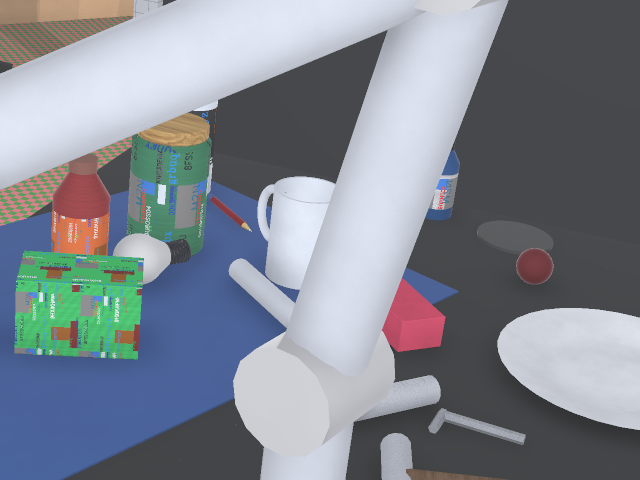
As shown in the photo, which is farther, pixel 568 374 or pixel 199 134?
pixel 199 134

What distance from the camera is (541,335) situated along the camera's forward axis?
1335 mm

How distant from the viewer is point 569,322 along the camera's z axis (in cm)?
136.8

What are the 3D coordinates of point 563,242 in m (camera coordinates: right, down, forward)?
(0.310, 0.003, 1.604)

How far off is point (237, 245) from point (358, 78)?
0.37 m

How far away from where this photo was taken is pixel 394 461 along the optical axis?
105.5 cm

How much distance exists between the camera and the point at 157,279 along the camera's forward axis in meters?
1.37

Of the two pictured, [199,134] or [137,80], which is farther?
[199,134]

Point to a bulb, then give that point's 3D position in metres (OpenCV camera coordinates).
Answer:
(153, 253), at (-0.175, 0.014, 1.327)

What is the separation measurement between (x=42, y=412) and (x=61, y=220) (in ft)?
0.84

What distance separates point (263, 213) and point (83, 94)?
737mm

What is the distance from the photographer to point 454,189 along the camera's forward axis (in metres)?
1.62

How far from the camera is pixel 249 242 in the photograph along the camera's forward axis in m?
1.49

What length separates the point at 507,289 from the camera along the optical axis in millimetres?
1455

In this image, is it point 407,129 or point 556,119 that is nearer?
point 407,129

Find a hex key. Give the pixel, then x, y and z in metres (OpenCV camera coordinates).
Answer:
[474,426], at (0.142, 0.172, 1.160)

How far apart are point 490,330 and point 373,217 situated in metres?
0.59

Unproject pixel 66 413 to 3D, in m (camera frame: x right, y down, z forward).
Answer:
(-0.223, 0.152, 1.108)

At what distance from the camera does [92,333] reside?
1189 mm
